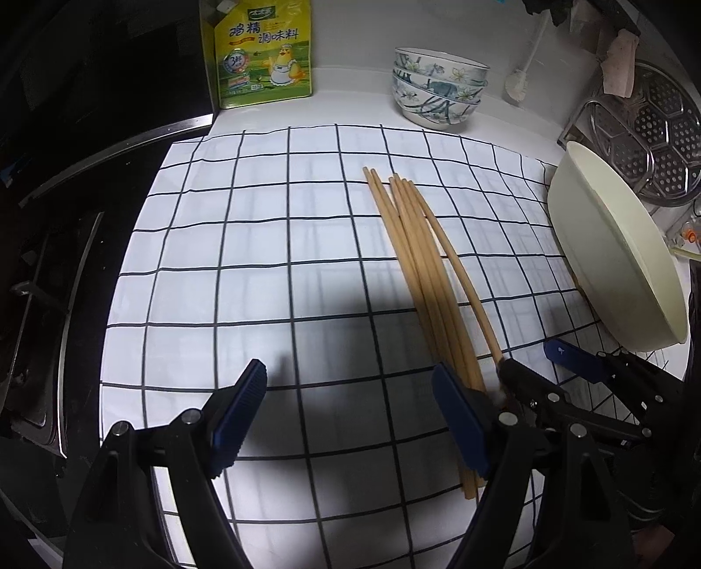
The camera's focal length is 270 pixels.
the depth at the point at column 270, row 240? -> Somewhere near 0.175m.
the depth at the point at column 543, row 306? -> Somewhere near 0.182m.
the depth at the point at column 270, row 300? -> Somewhere near 0.157m.
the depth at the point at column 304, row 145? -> Somewhere near 0.218m.
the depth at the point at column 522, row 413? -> Somewhere near 0.140m.
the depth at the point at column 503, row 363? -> Somewhere near 0.146m.
